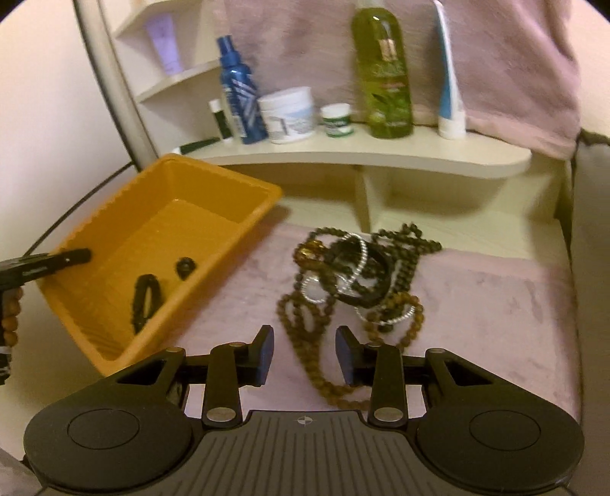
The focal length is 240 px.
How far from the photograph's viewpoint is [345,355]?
0.325 feet

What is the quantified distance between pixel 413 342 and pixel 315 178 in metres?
0.265

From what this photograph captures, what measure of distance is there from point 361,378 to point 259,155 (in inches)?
10.42

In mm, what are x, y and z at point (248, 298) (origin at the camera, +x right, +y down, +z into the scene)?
(-52, 42, 246)

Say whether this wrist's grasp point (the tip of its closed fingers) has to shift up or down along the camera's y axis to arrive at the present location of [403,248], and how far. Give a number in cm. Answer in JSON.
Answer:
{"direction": "up", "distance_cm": 4.3}

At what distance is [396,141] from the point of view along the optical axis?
217 millimetres

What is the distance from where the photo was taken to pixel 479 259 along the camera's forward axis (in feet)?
0.651

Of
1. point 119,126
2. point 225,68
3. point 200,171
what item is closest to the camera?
point 225,68

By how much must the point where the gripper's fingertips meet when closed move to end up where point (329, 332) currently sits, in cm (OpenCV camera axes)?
(2.1, 2.5, 6.8)

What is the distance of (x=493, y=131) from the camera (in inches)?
6.89

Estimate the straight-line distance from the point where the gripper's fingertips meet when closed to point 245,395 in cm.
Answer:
9.7

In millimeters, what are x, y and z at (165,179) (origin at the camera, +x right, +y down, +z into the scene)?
(-212, -119, 351)

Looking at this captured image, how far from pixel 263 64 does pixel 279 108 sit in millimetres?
86

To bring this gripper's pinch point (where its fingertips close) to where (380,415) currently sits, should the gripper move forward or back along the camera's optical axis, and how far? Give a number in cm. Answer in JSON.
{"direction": "back", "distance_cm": 7.4}

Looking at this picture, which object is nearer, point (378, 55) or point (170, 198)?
point (378, 55)

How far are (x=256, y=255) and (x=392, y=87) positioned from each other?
22.7cm

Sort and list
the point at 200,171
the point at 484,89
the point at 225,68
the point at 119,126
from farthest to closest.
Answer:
the point at 119,126 → the point at 200,171 → the point at 225,68 → the point at 484,89

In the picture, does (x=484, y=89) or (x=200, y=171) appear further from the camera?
(x=200, y=171)

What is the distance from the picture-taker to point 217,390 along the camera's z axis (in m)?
0.065

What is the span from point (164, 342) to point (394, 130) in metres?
0.311

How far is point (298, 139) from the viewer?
0.275m

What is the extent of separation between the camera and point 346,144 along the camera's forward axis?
24.3cm

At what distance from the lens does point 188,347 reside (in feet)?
0.725

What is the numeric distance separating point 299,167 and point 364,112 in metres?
0.136

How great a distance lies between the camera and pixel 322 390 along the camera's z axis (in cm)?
16.4

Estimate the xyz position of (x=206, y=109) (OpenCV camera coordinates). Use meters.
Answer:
(-0.163, -0.251, 0.374)
